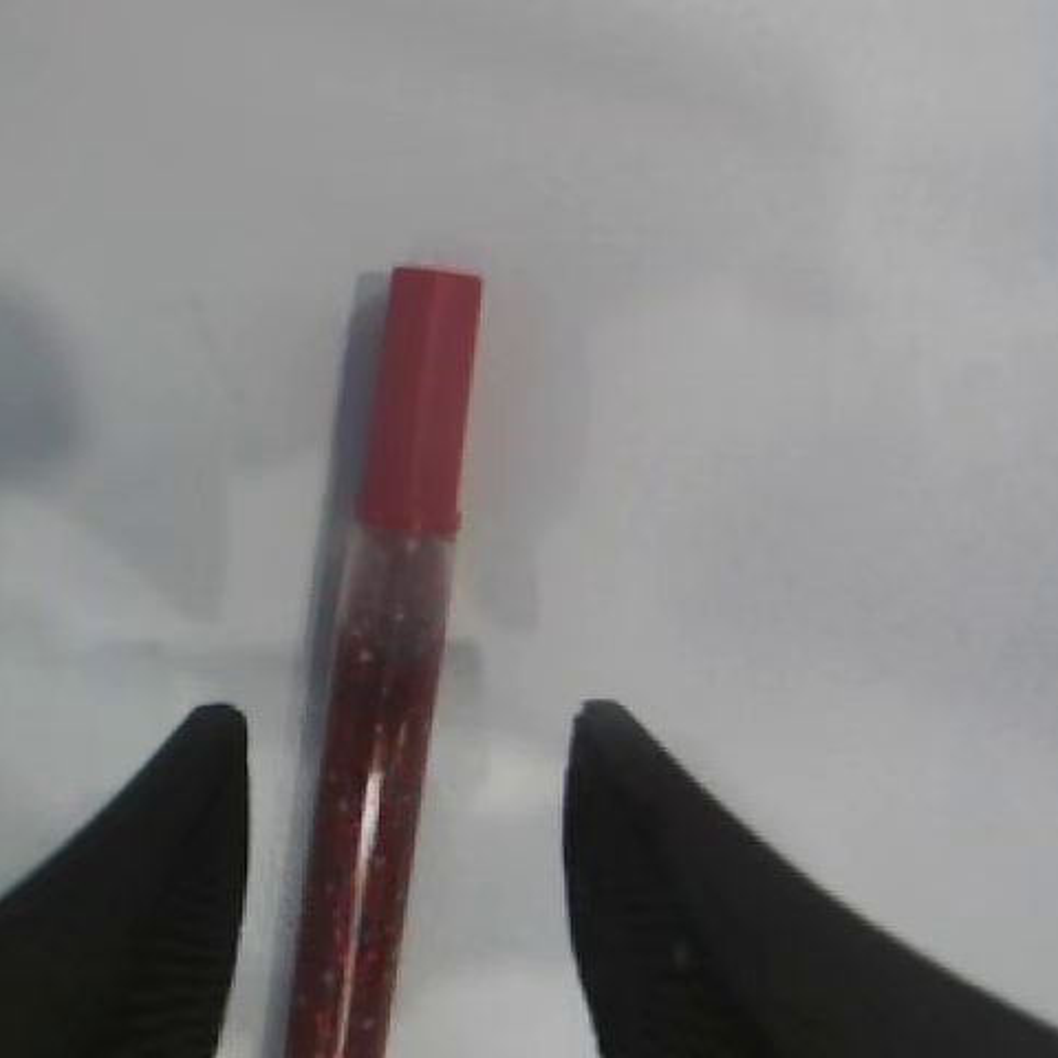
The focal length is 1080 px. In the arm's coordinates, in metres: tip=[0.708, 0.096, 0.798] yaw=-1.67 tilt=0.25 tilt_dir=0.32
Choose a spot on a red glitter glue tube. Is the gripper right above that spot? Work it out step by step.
Red glitter glue tube: at (391, 664)
Going straight down, the gripper lands at: (420, 716)
Error right in the image ≈ -0.004 m
Error up in the image ≈ 0.007 m
Image right, in the arm's axes = (cos(yaw), sin(yaw)) = (cos(-1.67), sin(-1.67)) = (-0.099, -0.995)
Image up, in the arm's axes = (-sin(yaw), cos(yaw)) = (0.995, -0.099)
Move = error right · image right + error up · image up = -0.004 · (-0.099, -0.995) + 0.007 · (0.995, -0.099) = (0.007, 0.003) m
New position = tip + move = (0.708, 0.096) + (0.007, 0.003) = (0.715, 0.099) m
Length of the move = √(0.007² + 0.003²) = 0.008 m
Lined up (within 0.02 m)? 0.008 < 0.02, so yes
